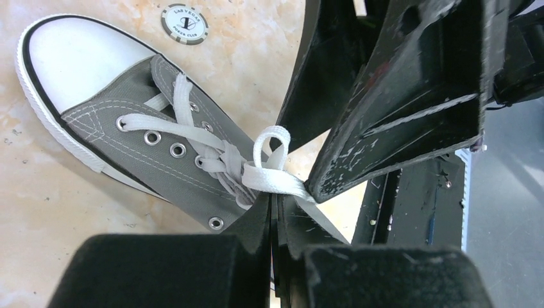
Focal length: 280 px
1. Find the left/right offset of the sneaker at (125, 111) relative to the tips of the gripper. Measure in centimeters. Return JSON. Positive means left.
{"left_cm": 8.6}
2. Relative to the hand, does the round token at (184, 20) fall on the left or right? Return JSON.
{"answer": "left"}
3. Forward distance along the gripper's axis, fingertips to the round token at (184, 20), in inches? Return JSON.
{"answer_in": 6.4}
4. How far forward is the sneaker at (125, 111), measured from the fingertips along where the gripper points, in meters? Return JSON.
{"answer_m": 0.037}
